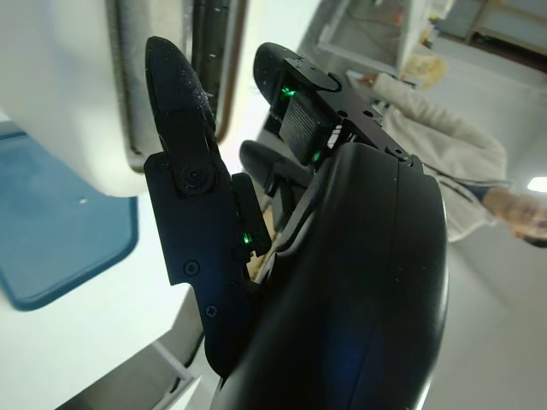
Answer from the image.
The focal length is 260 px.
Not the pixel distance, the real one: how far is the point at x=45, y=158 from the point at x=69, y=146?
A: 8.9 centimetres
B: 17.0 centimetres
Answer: B
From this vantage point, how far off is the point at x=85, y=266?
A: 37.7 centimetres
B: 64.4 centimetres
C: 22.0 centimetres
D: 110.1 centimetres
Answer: A
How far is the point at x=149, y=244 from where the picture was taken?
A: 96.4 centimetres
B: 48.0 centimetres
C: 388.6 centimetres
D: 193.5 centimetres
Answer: B
